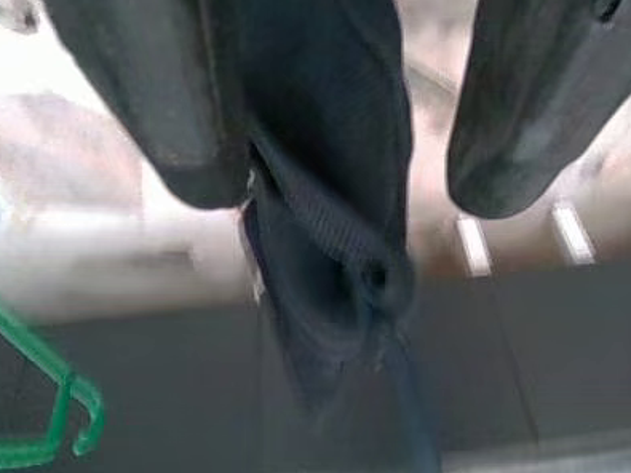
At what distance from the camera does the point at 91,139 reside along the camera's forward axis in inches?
44.10

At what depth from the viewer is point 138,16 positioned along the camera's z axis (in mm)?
65

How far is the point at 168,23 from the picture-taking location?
6.5cm

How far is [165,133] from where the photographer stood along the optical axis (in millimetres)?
73

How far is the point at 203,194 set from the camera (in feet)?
0.295

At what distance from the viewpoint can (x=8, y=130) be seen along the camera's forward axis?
109.5 centimetres

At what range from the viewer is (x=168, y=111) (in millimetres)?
69

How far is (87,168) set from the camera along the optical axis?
1166 mm

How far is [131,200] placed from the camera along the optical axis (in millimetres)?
1233
